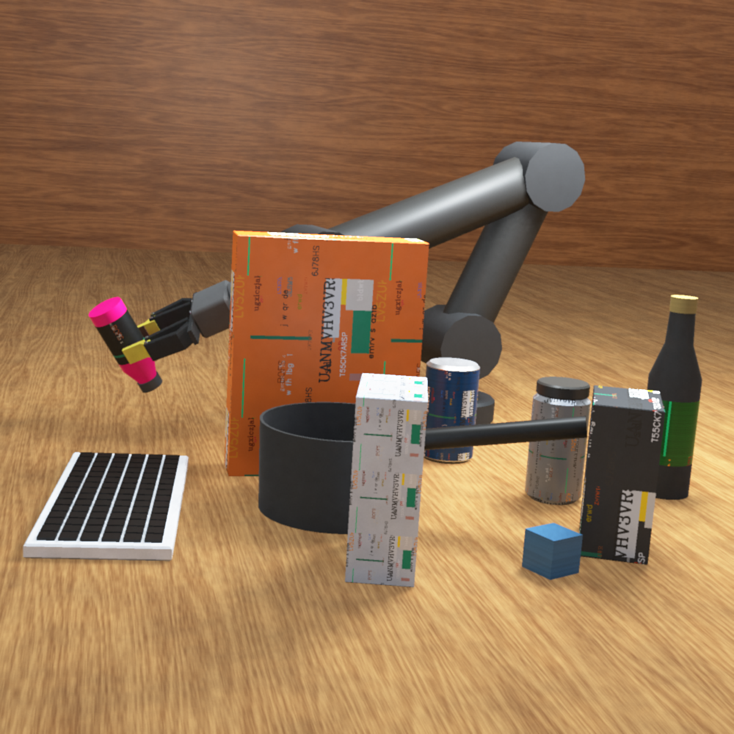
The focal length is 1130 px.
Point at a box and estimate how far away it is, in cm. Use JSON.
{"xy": [315, 324], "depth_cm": 127.0}
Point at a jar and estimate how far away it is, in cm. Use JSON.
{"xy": [558, 457], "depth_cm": 123.7}
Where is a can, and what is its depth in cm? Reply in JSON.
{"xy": [451, 403], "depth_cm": 137.3}
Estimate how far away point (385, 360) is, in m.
1.295
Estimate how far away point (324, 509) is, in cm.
111.2
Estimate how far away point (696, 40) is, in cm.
399.7
